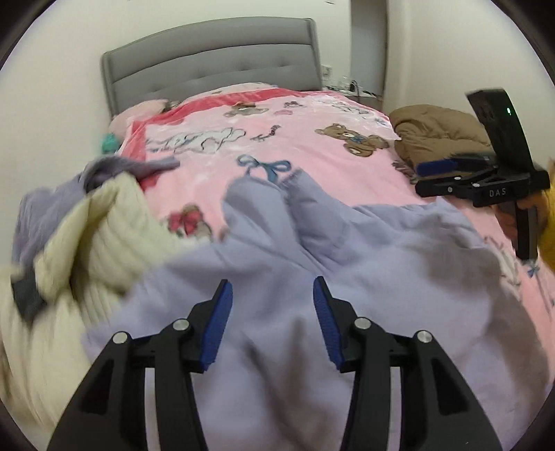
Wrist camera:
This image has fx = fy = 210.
- distance from camera to the spot at pixel x=150, y=201: 406 mm
- dist the spot at pixel x=232, y=163 to the spot at pixel x=307, y=65: 1351 mm
- the spot at pixel x=307, y=65 depth from viewpoint: 1214 mm
- depth order the spot at pixel x=135, y=222 vs the spot at pixel x=232, y=163 - farther: the spot at pixel x=232, y=163
- depth of the spot at pixel x=130, y=78: 846 mm
